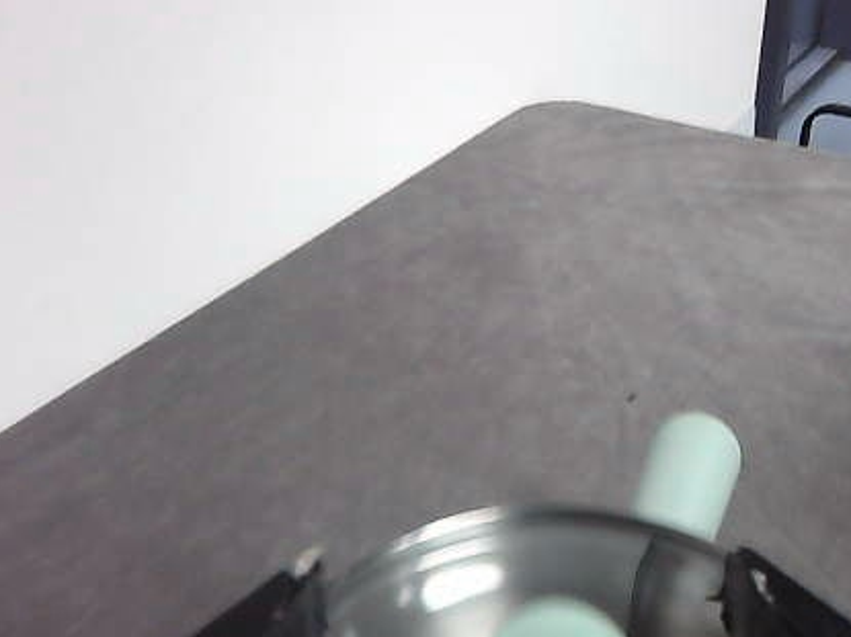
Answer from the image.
[request] From the jaws, how far left or right is the lid located at 409,627 in millimetres?
[reply] Left 33 mm
[request] From the wrist camera's point of view, how high or low is the lid located at 409,627 relative to the gripper's aim in millimetres?
[reply] Down 91 mm
[request] By how much should the gripper move forward to bring its tips level with the lid located at 409,627 in millimetres?
[reply] ~113 mm
